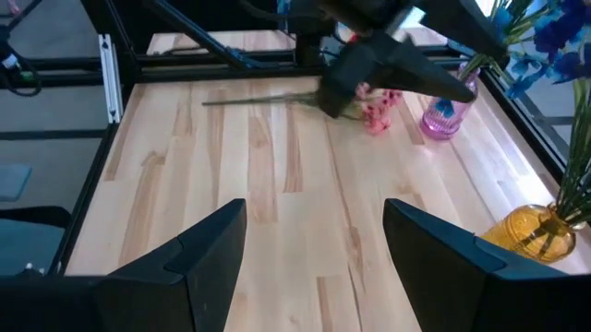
From the pink vase near 448,115, the jaws are off to the left as seen in the photo.
To line the yellow vase near 532,233 up with the gripper, the robot's other arm would have to move it in this image to the left.
The yellow vase near 532,233 is the target; the vertical direction the pink vase near 448,115 needs to travel in the image is down.
